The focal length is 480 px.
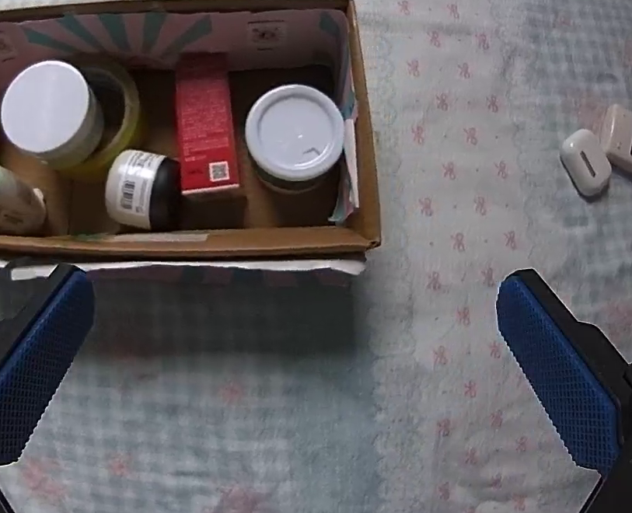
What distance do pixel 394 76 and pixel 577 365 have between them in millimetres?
349

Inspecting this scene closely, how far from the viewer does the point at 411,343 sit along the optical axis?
0.359 meters

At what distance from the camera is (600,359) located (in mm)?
80

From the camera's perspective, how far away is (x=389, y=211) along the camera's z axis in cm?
37.1

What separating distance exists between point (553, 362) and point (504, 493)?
33.9 cm

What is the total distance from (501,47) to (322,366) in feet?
1.053

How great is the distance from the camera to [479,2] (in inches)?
15.36

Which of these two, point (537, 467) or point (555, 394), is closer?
point (555, 394)

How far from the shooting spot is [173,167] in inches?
12.54

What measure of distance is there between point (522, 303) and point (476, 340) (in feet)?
0.900

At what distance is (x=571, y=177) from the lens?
383 mm

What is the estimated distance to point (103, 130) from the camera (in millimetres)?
322

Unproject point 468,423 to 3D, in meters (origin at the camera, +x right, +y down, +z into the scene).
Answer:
(0.120, 0.139, 0.356)

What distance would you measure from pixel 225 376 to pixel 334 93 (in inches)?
9.21

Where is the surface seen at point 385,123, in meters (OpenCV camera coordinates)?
(0.058, -0.108, 0.378)

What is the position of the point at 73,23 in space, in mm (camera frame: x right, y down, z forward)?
(-176, -158, 280)

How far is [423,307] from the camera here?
14.31 inches

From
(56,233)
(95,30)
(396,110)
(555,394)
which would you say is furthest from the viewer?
(396,110)

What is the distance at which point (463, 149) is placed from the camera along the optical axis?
15.05 inches

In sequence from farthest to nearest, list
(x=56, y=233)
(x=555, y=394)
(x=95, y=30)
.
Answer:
1. (x=56, y=233)
2. (x=95, y=30)
3. (x=555, y=394)

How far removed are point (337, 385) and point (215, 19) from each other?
277 mm

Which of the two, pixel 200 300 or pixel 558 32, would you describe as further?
pixel 558 32

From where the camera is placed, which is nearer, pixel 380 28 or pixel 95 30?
pixel 95 30
